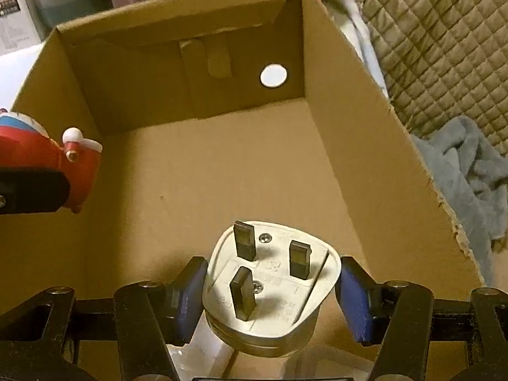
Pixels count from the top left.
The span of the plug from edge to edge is 4.0 centimeters.
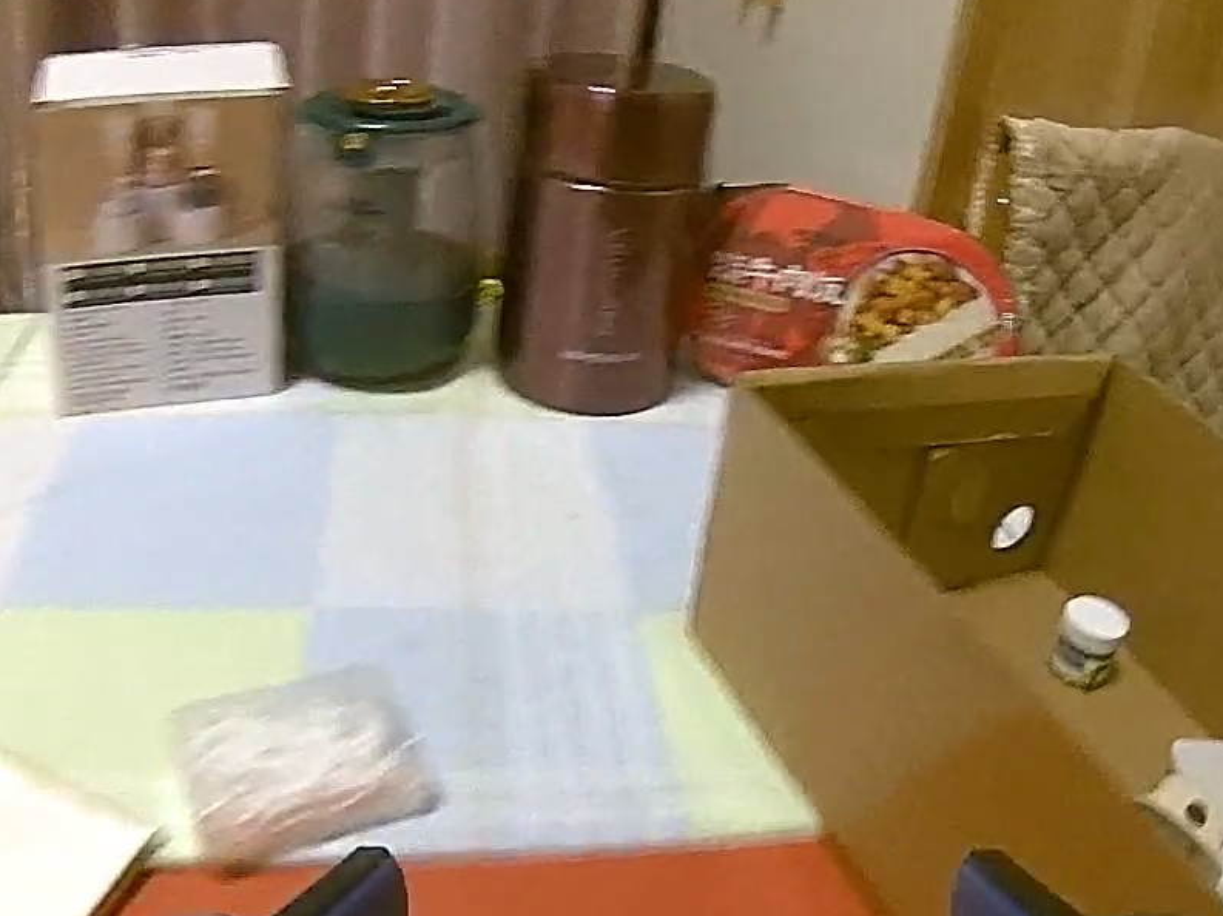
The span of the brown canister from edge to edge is 10.7 centimeters.
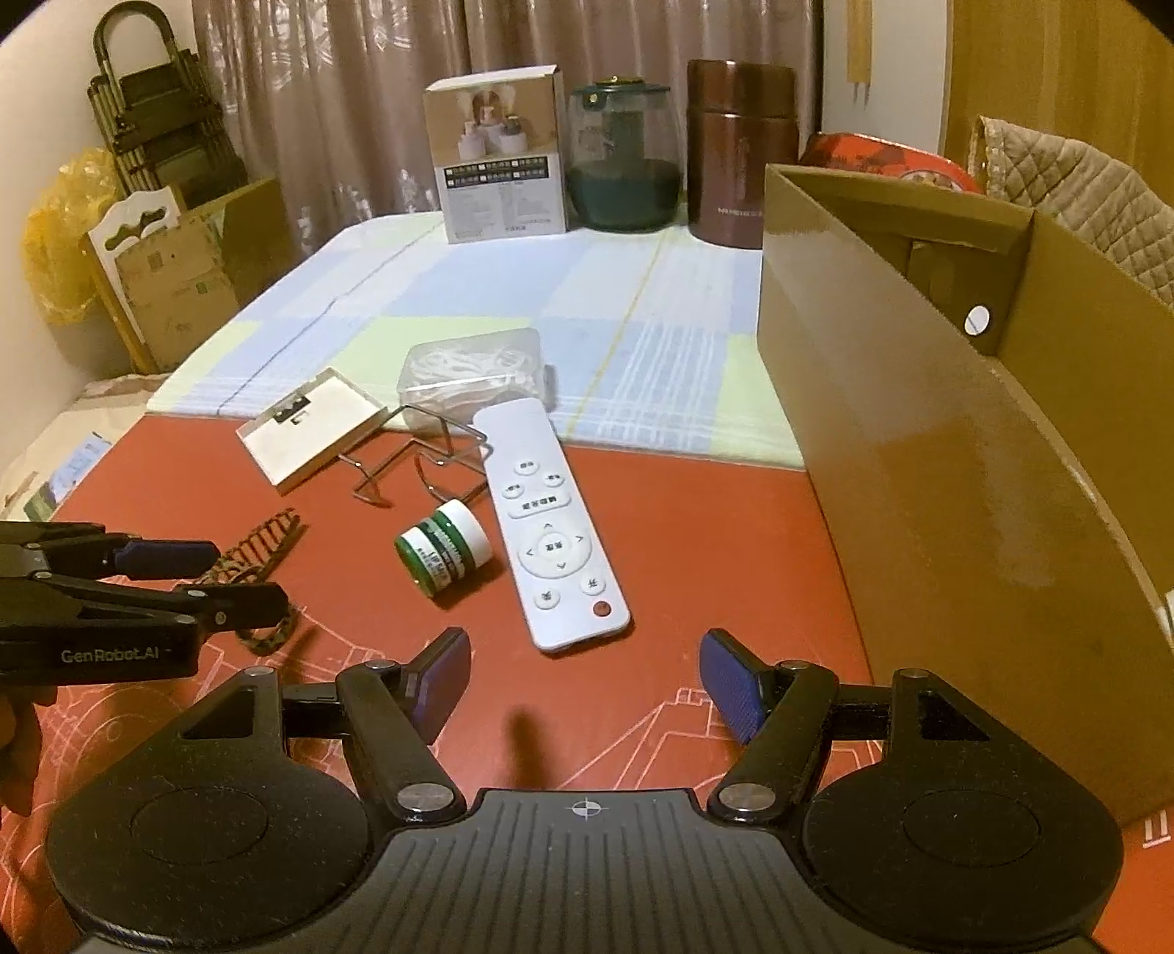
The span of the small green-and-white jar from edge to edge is 3.6 centimeters.
